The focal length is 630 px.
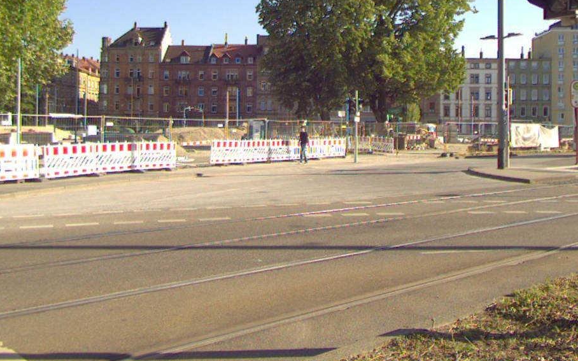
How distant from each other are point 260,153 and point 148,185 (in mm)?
14309

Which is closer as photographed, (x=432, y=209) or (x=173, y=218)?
(x=173, y=218)

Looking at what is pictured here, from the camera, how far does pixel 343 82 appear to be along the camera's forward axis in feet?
180

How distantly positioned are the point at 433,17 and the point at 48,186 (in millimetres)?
42111

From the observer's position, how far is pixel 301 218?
32.8ft

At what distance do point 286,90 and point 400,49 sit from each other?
411 inches

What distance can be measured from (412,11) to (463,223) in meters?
47.1

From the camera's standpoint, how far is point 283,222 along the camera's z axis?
31.8 feet

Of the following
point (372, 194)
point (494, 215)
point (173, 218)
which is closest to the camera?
point (173, 218)

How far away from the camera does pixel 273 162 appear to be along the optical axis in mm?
27004

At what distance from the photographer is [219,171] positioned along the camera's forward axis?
22.2 m

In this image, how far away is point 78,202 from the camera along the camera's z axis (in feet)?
40.9

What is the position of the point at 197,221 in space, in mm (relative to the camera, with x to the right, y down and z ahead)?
(-1405, 597, 9743)

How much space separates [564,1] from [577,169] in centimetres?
1995

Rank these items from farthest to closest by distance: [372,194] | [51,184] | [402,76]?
[402,76] > [51,184] > [372,194]

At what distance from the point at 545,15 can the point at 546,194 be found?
10299mm

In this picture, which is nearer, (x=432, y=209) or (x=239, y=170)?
(x=432, y=209)

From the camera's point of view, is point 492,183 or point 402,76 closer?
point 492,183

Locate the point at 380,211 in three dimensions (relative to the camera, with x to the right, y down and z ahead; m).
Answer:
(1.60, 0.51, 11.05)

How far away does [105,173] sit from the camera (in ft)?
65.2

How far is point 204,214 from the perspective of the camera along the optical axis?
1038cm

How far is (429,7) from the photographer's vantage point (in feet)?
178

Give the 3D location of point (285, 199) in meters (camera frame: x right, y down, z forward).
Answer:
(-0.07, 0.35, 12.58)
